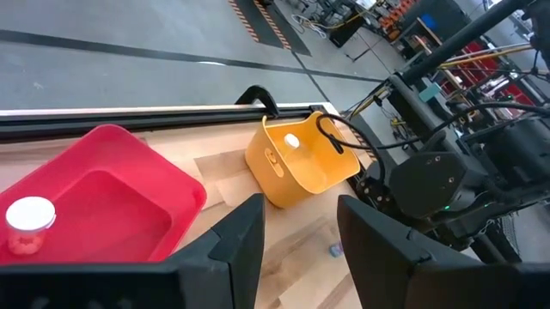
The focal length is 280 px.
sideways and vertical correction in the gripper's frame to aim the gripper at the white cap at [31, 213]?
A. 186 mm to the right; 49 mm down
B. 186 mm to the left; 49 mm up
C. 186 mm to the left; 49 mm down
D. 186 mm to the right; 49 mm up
C. 186 mm to the left; 49 mm down
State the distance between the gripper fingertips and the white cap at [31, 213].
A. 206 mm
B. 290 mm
A. 206 mm
